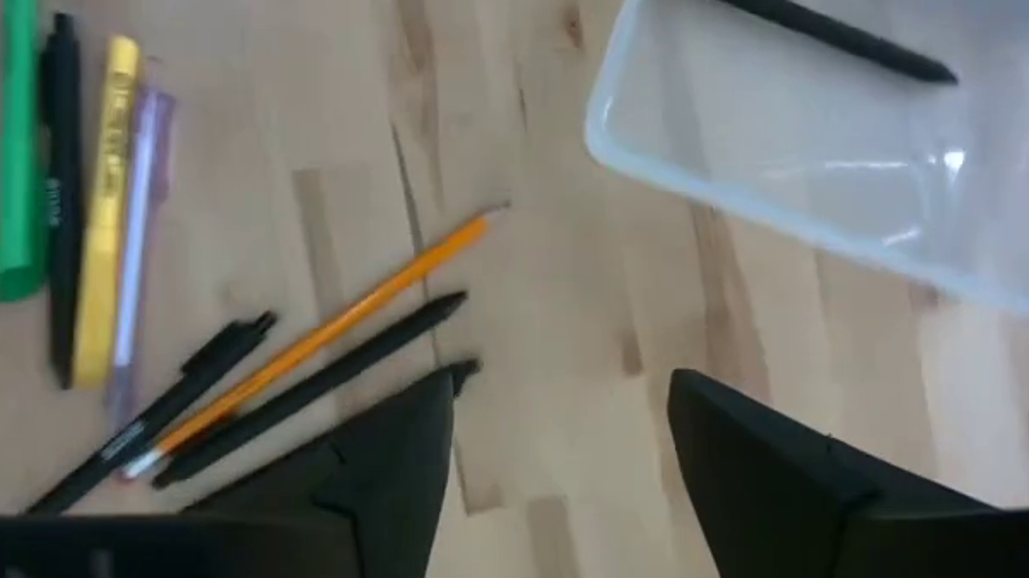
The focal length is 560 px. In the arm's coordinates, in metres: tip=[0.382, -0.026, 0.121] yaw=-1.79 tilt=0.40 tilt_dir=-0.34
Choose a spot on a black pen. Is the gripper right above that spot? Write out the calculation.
Black pen: pixel (235, 342)
Where the gripper would land: (531, 363)
Offset right in the image ≈ -0.122 m
Offset up in the image ≈ 0.009 m
Image right, in the arm's axes = (cos(yaw), sin(yaw)) = (cos(-1.79), sin(-1.79)) = (-0.217, -0.976)
Image up, in the arm's axes = (-sin(yaw), cos(yaw)) = (0.976, -0.217)
Move = offset right × image right + offset up × image up = -0.122 × (-0.217, -0.976) + 0.009 × (0.976, -0.217) = (0.035, 0.117) m
Target = tip + move = (0.382, -0.026) + (0.035, 0.117) = (0.417, 0.091) m
Distance to move = √(0.035² + 0.117²) = 0.122 m
Lined up (within 0.02 m)? 0.122 ≥ 0.02, so no
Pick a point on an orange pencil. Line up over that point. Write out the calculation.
Orange pencil: pixel (465, 236)
Where the gripper would land: (531, 363)
Offset right in the image ≈ -0.028 m
Offset up in the image ≈ 0.054 m
Image right, in the arm's axes = (cos(yaw), sin(yaw)) = (cos(-1.79), sin(-1.79)) = (-0.217, -0.976)
Image up, in the arm's axes = (-sin(yaw), cos(yaw)) = (0.976, -0.217)
Move = offset right × image right + offset up × image up = -0.028 × (-0.217, -0.976) + 0.054 × (0.976, -0.217) = (0.059, 0.016) m
Target = tip + move = (0.382, -0.026) + (0.059, 0.016) = (0.441, -0.010) m
Distance to move = √(0.059² + 0.016²) = 0.061 m
Lined up before moving (within 0.02 m)? 0.061 ≥ 0.02, so no
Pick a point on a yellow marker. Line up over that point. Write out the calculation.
Yellow marker: pixel (98, 306)
Where the gripper would land: (531, 363)
Offset right in the image ≈ -0.174 m
Offset up in the image ≈ 0.023 m
Image right, in the arm's axes = (cos(yaw), sin(yaw)) = (cos(-1.79), sin(-1.79)) = (-0.217, -0.976)
Image up, in the arm's axes = (-sin(yaw), cos(yaw)) = (0.976, -0.217)
Move = offset right × image right + offset up × image up = -0.174 × (-0.217, -0.976) + 0.023 × (0.976, -0.217) = (0.060, 0.165) m
Target = tip + move = (0.382, -0.026) + (0.060, 0.165) = (0.442, 0.139) m
Distance to move = √(0.060² + 0.165²) = 0.176 m
Lined up before moving (within 0.02 m)? 0.176 ≥ 0.02, so no
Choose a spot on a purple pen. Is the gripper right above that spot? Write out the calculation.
Purple pen: pixel (154, 101)
Where the gripper would land: (531, 363)
Offset right in the image ≈ -0.155 m
Offset up in the image ≈ 0.107 m
Image right, in the arm's axes = (cos(yaw), sin(yaw)) = (cos(-1.79), sin(-1.79)) = (-0.217, -0.976)
Image up, in the arm's axes = (-sin(yaw), cos(yaw)) = (0.976, -0.217)
Move = offset right × image right + offset up × image up = -0.155 × (-0.217, -0.976) + 0.107 × (0.976, -0.217) = (0.138, 0.128) m
Target = tip + move = (0.382, -0.026) + (0.138, 0.128) = (0.520, 0.102) m
Distance to move = √(0.138² + 0.128²) = 0.188 m
Lined up (within 0.02 m)? 0.188 ≥ 0.02, so no
